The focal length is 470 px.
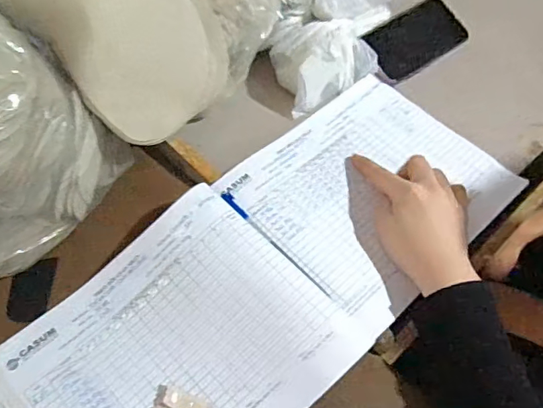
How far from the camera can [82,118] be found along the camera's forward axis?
0.375 m

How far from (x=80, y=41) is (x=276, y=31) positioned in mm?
258

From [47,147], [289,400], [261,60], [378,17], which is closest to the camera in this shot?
[47,147]

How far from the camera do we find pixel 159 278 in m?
0.418

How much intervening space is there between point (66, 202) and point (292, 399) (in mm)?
257

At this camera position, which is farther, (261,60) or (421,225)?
(261,60)

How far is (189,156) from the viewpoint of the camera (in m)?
0.496

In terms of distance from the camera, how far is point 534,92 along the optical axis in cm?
65.8

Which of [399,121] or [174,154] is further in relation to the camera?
[399,121]

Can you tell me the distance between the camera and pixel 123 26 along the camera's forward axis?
0.371 metres

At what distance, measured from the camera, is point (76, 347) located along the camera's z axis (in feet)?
1.259

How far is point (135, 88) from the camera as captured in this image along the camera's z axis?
0.390 m

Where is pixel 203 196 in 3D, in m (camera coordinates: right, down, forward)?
(-0.067, -0.007, 0.450)

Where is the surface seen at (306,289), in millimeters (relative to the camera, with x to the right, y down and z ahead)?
(27, 76, 423)

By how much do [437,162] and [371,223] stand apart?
116mm

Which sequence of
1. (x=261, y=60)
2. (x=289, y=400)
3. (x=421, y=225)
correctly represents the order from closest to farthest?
(x=289, y=400)
(x=421, y=225)
(x=261, y=60)

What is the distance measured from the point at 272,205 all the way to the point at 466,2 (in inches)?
19.32

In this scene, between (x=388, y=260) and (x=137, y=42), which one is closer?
(x=137, y=42)

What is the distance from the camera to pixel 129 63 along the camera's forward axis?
1.248 feet

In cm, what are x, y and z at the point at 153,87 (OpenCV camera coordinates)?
(-10.2, -9.9, 40.0)

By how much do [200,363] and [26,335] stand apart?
0.159 meters

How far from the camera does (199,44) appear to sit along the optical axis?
15.94 inches

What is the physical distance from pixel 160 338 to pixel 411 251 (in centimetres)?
23.7
